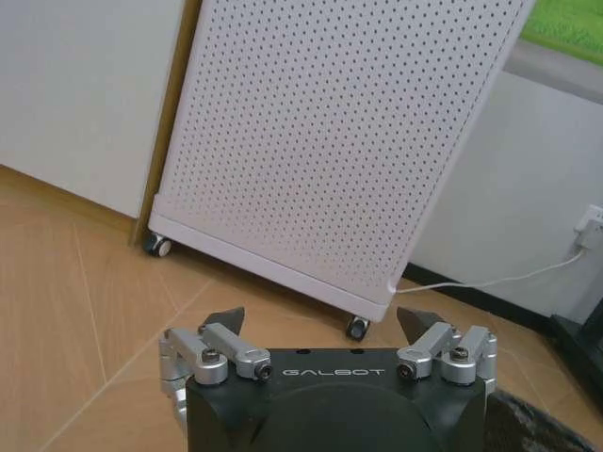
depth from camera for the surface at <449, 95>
About 64.7 cm.
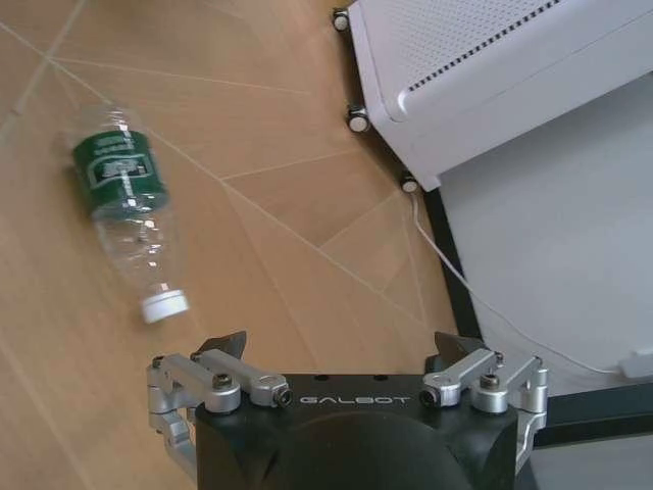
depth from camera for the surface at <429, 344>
About 87.2 cm.
